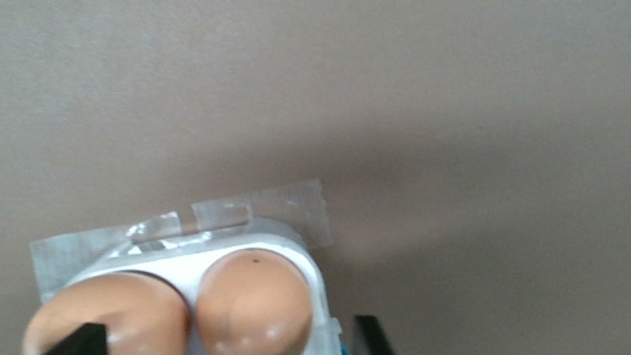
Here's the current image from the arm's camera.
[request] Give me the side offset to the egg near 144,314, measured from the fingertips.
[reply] Left by 29 mm
